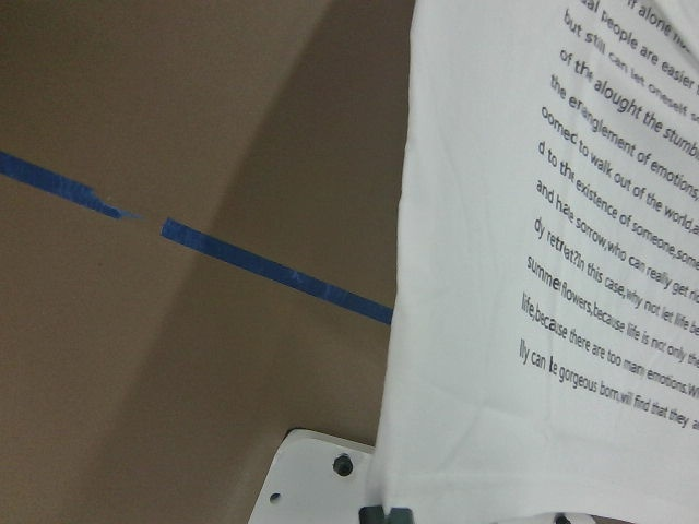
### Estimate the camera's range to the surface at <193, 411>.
Approximately 27.8 cm

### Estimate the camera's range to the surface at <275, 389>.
Approximately 29.1 cm

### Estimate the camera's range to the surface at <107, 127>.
Approximately 25.2 cm

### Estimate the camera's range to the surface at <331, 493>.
Approximately 29.6 cm

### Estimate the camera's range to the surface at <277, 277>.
Approximately 28.6 cm

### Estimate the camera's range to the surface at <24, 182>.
Approximately 24.3 cm

